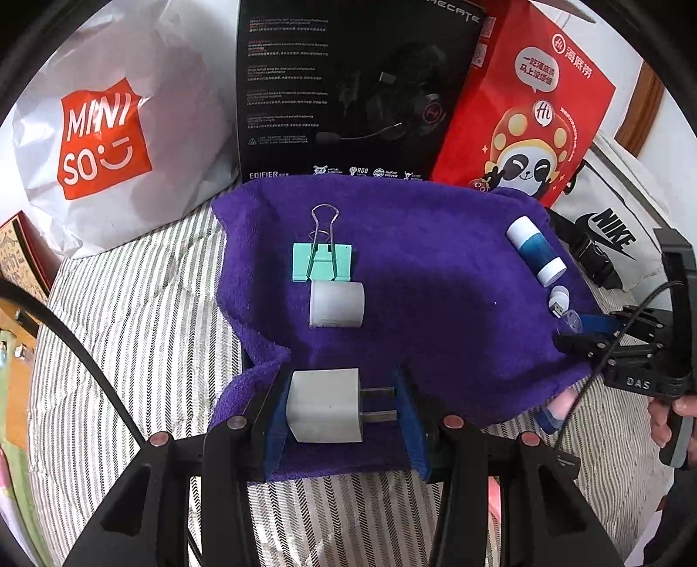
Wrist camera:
<question>camera-relative depth of the white charger plug versus the black headset box at <349, 87>: farther or closer?</question>
<answer>Closer</answer>
<question>The white charger plug is fixed. To meet it, should the white cylinder go farther from the camera or closer to the camera? Reply with one of those two words.</question>
<answer>Closer</answer>
<question>Which way across the photo must the white charger plug be dragged so that it reaches the red panda bag at <523, 114>? Answer right or left.</question>
<answer>Right</answer>
<question>In image coordinates, must the purple towel at <436, 271> move up or down to reach the white charger plug?</question>
<answer>Down</answer>
